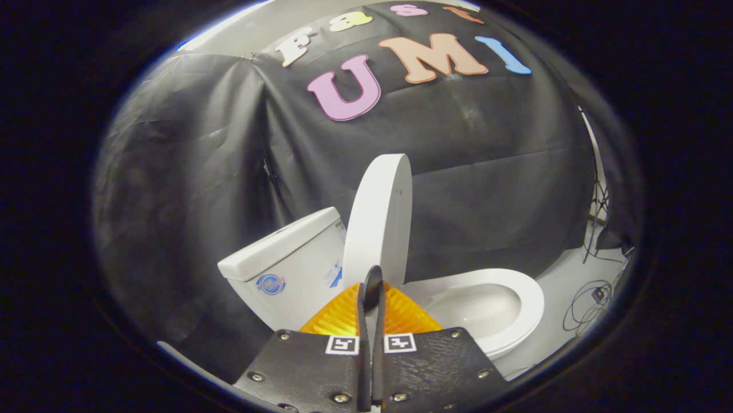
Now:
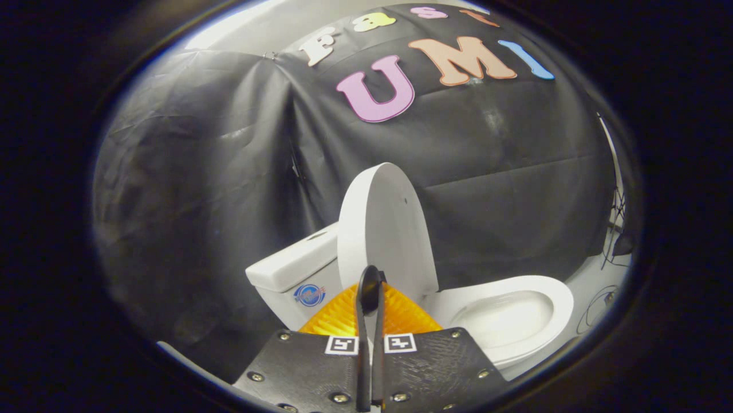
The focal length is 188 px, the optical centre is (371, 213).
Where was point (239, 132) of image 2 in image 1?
[214, 134]
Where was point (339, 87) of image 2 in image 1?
[309, 87]
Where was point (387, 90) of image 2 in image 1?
[355, 89]
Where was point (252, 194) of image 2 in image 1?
[225, 194]
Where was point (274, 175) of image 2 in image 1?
[245, 175]
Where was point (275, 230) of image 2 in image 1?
[246, 226]
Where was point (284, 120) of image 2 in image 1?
[257, 121]
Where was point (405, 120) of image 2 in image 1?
[370, 117]
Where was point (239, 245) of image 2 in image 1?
[213, 242]
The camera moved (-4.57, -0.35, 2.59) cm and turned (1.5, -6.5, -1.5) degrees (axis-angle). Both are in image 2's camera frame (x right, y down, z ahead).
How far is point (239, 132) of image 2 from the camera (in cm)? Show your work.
Same point in image 1: (214, 134)
Lens distortion: too large to triangulate
Estimated depth ≈ 54.3 cm
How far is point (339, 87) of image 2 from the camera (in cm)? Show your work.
Same point in image 1: (309, 87)
Lens distortion: too large to triangulate
Estimated depth ≈ 67.1 cm
